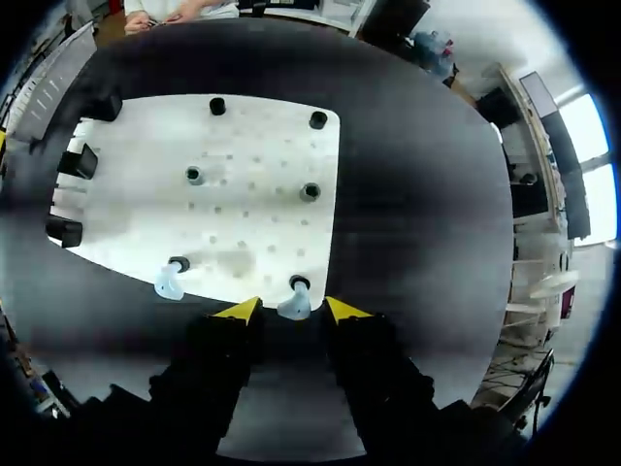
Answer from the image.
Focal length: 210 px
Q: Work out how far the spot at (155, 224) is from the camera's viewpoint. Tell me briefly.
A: It's roughly 0.122 meters from the lens.
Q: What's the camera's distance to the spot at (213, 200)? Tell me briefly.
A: The camera is 0.132 meters from the spot at (213, 200).
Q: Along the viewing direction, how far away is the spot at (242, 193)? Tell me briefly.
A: It's about 0.136 meters away.
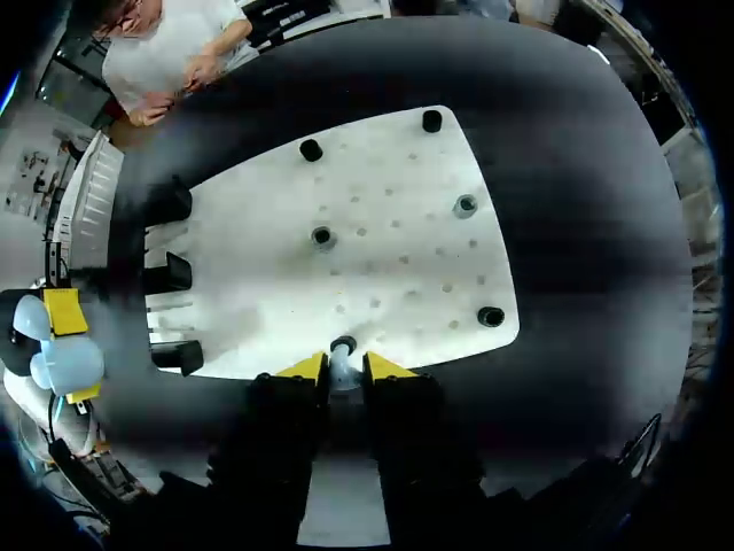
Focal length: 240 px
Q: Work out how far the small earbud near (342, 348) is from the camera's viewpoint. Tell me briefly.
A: It's roughly 0.121 meters from the lens.
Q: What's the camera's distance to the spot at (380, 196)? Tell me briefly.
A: The camera is 0.137 meters from the spot at (380, 196).
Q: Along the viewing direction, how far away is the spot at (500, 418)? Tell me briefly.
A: It's about 0.112 meters away.
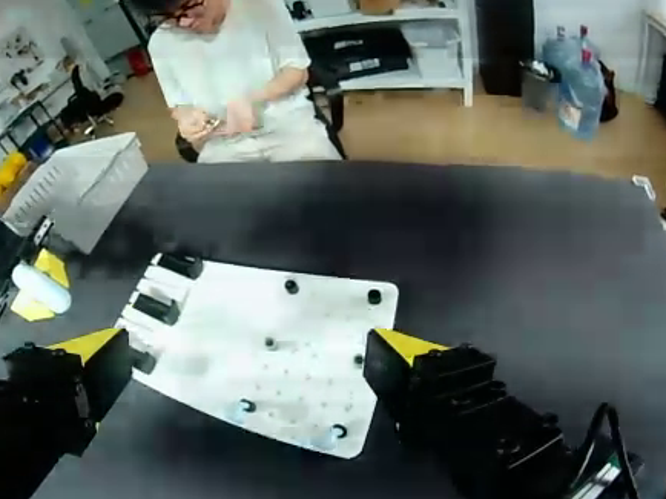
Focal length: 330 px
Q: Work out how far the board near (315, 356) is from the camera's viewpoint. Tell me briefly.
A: It's roughly 0.272 meters from the lens.
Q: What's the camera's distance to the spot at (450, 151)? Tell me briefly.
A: The camera is 1.475 meters from the spot at (450, 151).
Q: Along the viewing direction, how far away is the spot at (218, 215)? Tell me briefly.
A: It's about 0.409 meters away.
